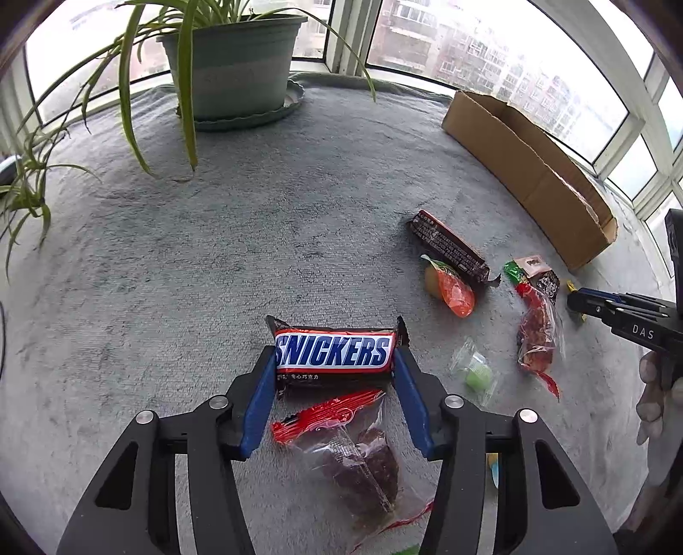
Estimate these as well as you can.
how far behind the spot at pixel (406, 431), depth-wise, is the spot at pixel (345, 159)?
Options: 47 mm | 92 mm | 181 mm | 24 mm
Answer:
92 mm
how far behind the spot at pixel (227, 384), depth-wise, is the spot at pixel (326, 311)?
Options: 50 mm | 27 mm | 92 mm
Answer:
27 mm
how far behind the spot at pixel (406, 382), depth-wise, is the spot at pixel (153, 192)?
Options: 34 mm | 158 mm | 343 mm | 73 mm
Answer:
73 mm
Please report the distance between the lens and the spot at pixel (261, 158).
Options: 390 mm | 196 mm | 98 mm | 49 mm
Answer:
196 mm
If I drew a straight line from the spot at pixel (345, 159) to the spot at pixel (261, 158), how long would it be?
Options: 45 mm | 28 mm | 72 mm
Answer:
72 mm
